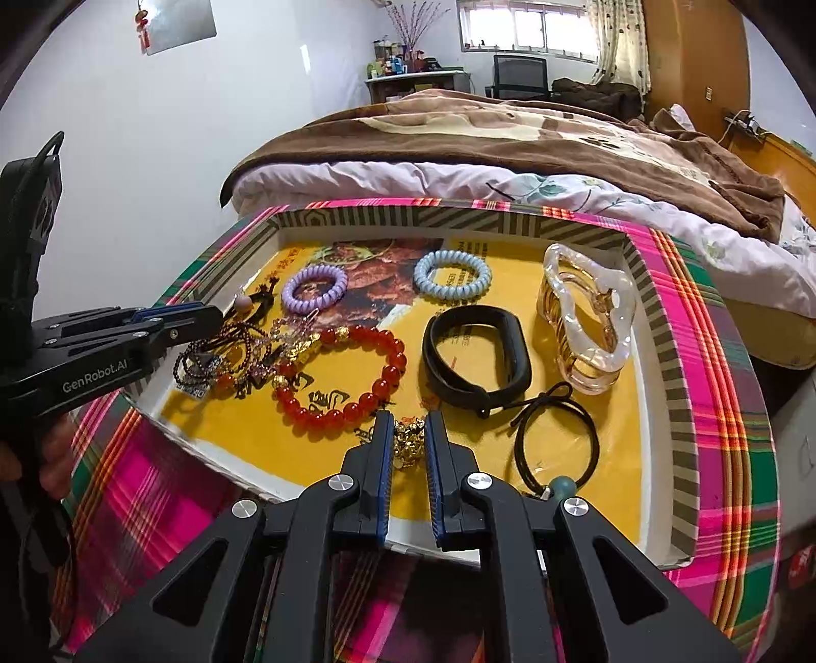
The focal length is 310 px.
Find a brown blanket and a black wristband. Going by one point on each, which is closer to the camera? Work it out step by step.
Brown blanket: at (542, 139), depth ≈ 67.1 cm
Black wristband: at (449, 385), depth ≈ 14.5 cm
Comparison: 14.5 < 67.1
Closer to the camera: black wristband
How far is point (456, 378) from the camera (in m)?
0.14
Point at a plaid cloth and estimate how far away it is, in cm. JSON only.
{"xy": [389, 604], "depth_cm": 9.7}
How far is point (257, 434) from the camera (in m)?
0.16
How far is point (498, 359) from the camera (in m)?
0.17
